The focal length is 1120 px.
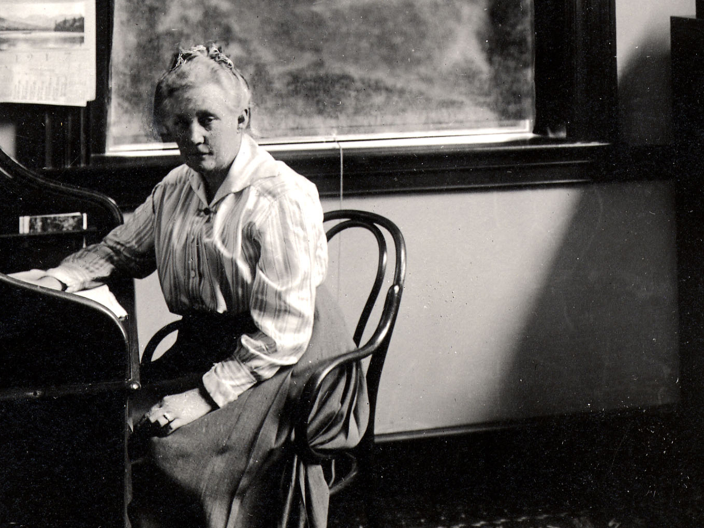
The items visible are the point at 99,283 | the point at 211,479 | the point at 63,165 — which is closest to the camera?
the point at 211,479

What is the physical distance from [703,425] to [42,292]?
2416 mm

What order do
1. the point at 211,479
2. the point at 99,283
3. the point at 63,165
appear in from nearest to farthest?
the point at 211,479, the point at 99,283, the point at 63,165

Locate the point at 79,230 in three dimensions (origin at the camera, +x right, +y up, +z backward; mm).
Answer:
(-712, 89, -2934)

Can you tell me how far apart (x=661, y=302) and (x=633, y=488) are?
0.63 m

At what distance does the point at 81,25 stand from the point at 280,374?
139 cm

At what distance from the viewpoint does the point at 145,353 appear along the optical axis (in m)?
2.91

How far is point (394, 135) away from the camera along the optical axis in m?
3.65

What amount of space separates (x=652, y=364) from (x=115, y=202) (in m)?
1.88

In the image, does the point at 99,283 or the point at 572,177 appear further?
the point at 572,177

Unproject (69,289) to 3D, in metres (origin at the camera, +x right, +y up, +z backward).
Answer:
(-0.65, -0.06, -2.59)

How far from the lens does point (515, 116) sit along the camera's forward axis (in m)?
3.75

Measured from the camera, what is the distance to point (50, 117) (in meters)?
3.25

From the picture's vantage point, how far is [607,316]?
378 cm

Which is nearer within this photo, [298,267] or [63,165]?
[298,267]

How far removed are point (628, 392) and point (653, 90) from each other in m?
1.02

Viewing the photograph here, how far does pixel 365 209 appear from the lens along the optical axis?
3.56 meters

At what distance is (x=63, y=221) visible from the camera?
2.93 meters

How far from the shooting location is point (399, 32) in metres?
3.60

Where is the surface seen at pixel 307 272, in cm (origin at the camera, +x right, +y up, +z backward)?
(-9, -2, -238)

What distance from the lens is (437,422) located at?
145 inches

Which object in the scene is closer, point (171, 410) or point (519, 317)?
point (171, 410)

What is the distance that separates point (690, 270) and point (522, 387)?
0.68 meters
